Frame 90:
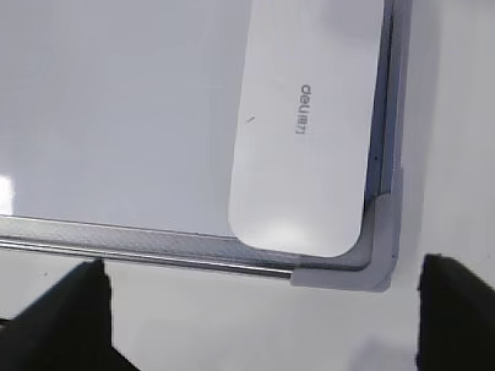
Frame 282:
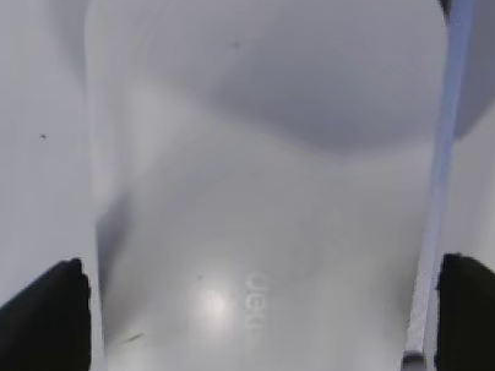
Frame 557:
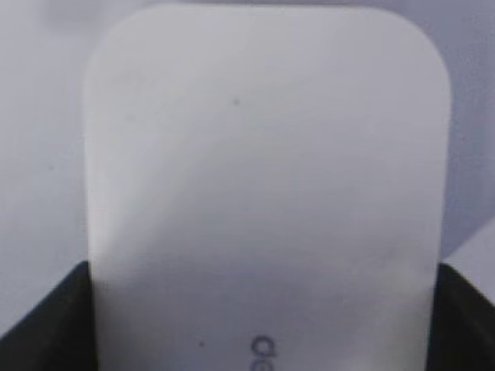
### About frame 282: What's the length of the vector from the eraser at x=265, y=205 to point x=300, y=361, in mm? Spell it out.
thirty-seven millimetres

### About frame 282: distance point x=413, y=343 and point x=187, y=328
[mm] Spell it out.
sixty-six millimetres

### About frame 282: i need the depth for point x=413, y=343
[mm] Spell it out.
one hundred fifty-six millimetres

